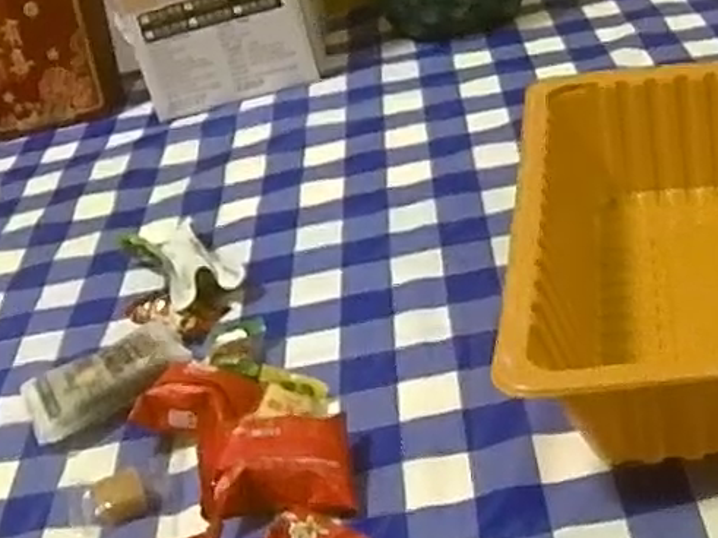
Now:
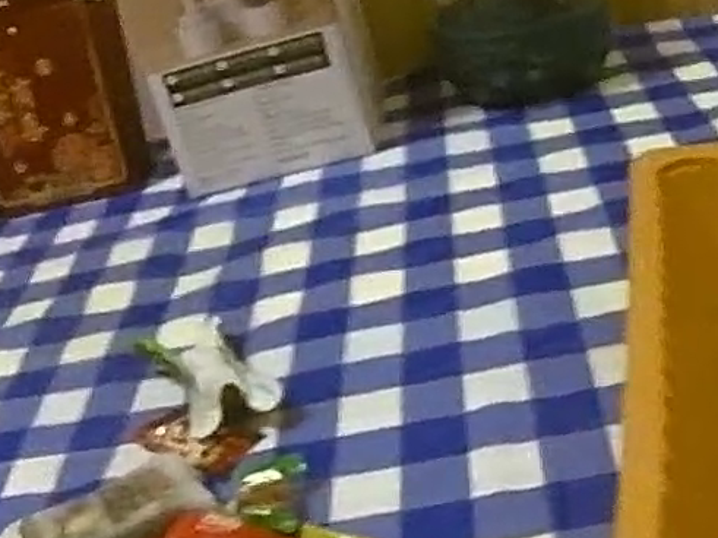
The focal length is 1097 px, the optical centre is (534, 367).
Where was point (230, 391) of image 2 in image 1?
[202, 273]
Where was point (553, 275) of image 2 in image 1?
[467, 180]
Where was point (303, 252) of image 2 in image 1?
[260, 164]
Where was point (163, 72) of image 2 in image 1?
[136, 12]
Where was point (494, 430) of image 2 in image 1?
[415, 299]
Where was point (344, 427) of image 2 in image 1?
[295, 300]
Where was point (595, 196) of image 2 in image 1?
[506, 115]
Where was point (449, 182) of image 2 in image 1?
[384, 104]
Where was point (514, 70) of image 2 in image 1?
[441, 9]
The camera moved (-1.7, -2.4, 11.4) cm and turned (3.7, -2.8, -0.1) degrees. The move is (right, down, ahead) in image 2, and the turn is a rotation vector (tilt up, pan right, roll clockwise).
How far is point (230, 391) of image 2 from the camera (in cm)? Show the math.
Same point in image 1: (202, 273)
Lens distortion: too large to triangulate
Estimated depth ≈ 45.5 cm
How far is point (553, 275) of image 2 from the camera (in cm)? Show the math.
Same point in image 1: (467, 180)
Lens distortion: small
Without the rotation = (467, 180) rotated by (-3.7, 2.8, 0.1) degrees = (521, 252)
Shift in x = 521 - 553 = -32 px
Pixels from centre = 521 - 534 = -13 px
Depth = (focal length × move right - pixels from centre × move ahead) / shift = (1097 × (-1.7) - (-13) × 11.4) / (-32) = (-1864.9 - (-148.2)) / (-32) = -1716.7 / (-32) = 53.6 cm
